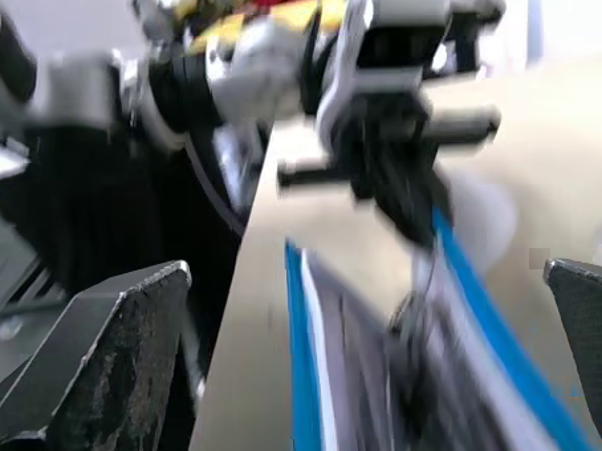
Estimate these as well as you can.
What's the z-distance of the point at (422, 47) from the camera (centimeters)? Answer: Roughly 26.4 cm.
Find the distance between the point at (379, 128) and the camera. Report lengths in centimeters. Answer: The point at (379, 128) sits about 27.6 cm away.
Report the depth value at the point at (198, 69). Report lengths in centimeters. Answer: Somewhere near 37.7 cm.
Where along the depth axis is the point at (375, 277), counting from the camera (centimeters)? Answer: Looks like 32.3 cm.
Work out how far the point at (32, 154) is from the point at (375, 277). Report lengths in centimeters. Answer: approx 25.0 cm
